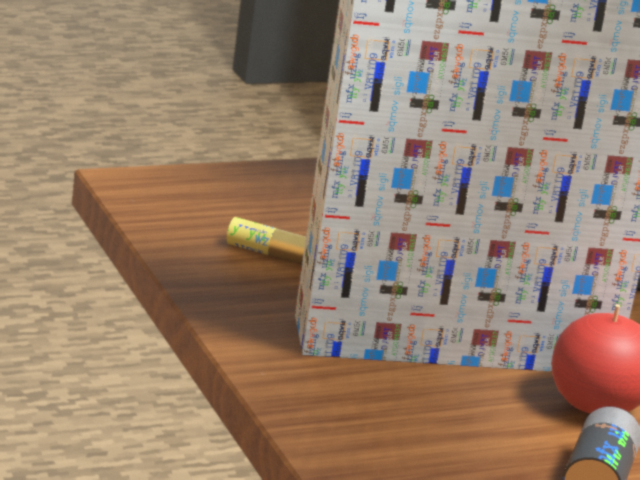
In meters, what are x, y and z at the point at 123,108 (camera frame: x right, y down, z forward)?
(-0.365, -0.244, 3.760)

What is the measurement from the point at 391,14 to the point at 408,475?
0.254m

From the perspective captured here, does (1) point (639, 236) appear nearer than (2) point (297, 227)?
Yes

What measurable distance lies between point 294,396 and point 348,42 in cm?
20.6

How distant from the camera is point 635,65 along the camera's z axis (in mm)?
1149

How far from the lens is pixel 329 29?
13.020 feet

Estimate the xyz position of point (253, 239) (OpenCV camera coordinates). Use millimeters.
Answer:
(-43, 0, 1321)

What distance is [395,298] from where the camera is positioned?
47.24 inches

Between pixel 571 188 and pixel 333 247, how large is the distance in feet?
0.469

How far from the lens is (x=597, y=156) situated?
1172 mm

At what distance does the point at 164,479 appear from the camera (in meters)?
2.634

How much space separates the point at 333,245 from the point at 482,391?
0.412 feet

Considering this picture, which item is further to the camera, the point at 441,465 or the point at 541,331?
the point at 541,331

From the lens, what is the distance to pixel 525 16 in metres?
1.130

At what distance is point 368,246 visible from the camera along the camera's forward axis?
118.3 centimetres

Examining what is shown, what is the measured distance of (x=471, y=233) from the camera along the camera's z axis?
1.186m

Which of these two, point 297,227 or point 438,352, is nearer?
point 438,352
